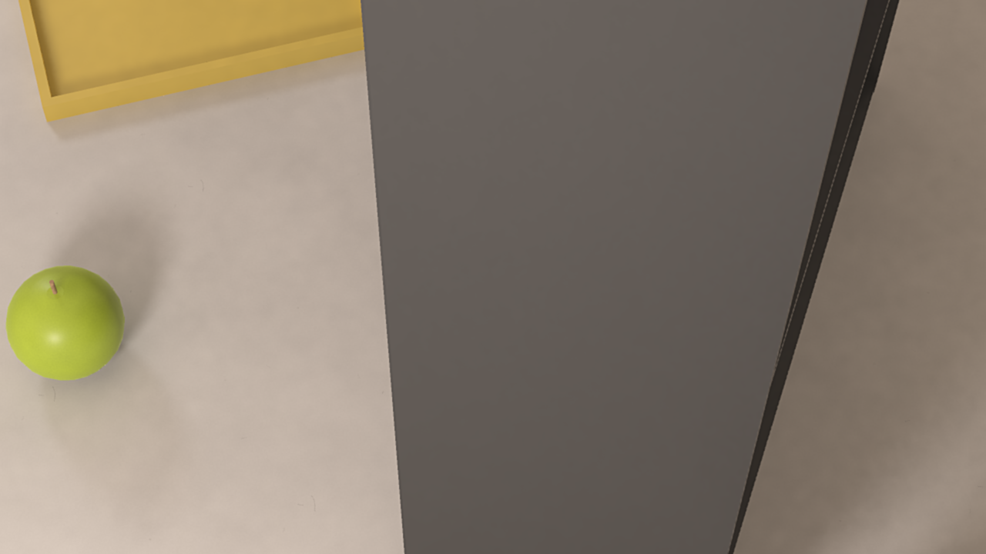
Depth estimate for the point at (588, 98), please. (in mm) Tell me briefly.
563 mm.
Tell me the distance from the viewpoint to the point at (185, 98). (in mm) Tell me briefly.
Maybe 1126 mm.
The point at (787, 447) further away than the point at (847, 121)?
yes
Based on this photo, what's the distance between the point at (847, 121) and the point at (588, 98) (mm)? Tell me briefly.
About 234 mm, straight-line.
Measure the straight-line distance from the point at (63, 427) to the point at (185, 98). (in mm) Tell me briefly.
Best guess: 248 mm.
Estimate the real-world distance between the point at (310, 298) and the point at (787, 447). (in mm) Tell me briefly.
approx 289 mm
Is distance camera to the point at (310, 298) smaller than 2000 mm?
yes
